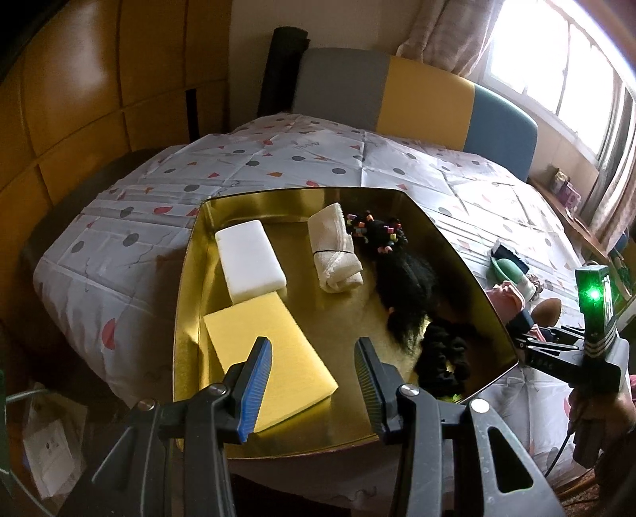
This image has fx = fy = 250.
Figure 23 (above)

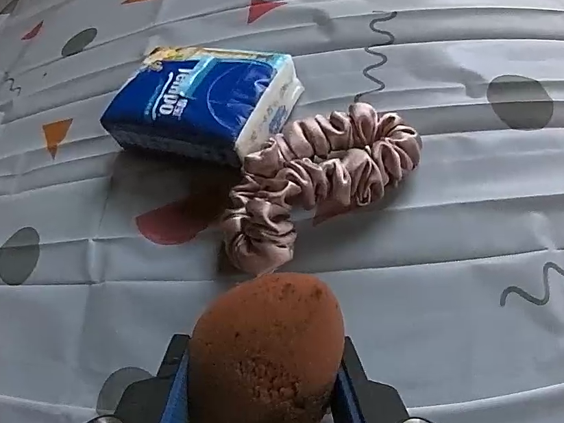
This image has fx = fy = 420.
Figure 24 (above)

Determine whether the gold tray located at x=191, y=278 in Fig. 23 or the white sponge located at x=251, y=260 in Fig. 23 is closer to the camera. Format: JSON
{"estimate": "gold tray"}
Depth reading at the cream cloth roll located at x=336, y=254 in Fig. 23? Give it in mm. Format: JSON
{"estimate_mm": 248}
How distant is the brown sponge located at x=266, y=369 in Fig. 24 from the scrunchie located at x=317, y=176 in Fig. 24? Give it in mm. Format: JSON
{"estimate_mm": 67}
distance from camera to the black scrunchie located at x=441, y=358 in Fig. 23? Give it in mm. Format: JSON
{"estimate_mm": 187}
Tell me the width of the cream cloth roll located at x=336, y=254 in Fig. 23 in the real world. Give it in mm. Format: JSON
{"estimate_mm": 48}
